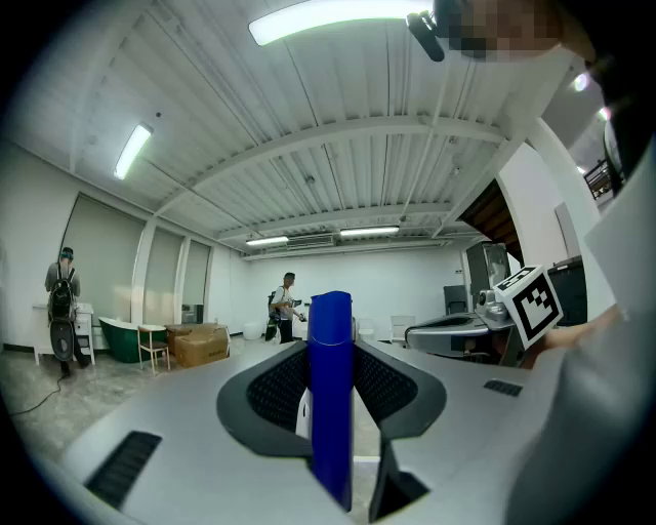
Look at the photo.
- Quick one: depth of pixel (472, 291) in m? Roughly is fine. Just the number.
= 3.2
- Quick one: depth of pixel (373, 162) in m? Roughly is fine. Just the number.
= 1.9
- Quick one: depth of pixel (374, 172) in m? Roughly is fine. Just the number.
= 2.1
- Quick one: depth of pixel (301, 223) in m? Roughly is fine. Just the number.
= 3.2
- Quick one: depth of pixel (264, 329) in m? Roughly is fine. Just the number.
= 4.6
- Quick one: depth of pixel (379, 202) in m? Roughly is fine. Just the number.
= 2.8
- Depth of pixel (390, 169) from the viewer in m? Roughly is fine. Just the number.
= 2.0
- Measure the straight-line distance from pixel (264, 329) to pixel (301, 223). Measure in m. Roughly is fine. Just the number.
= 3.7
